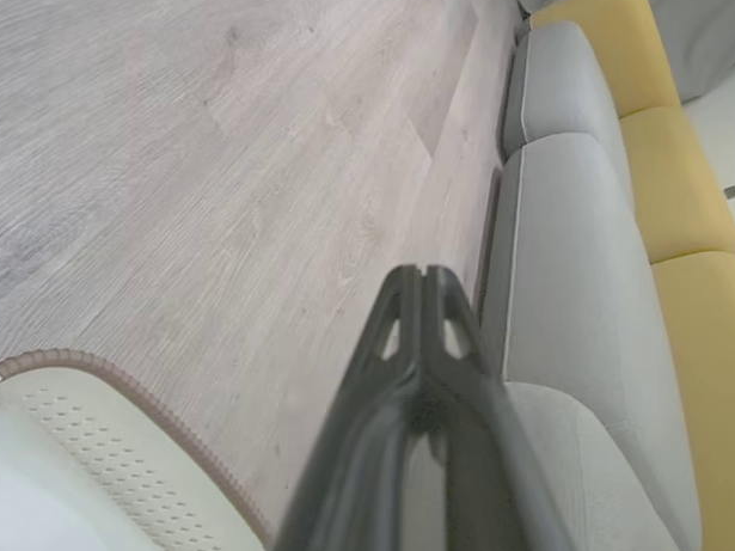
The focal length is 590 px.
Query: How much distance separates the camera from pixel (x=116, y=251)?
Options: 0.44 metres | 0.62 metres
Result: 0.62 metres
Query: If I'm looking through this camera, how far away is pixel (x=126, y=244)?
Options: 0.63 metres | 1.10 metres | 0.36 metres
Result: 0.63 metres
Query: When you look at this photo, can you tell me which of the two, pixel (x=617, y=251) or pixel (x=471, y=4), is positioned farther away from the camera that took it?
Options: pixel (x=617, y=251) | pixel (x=471, y=4)
Result: pixel (x=471, y=4)
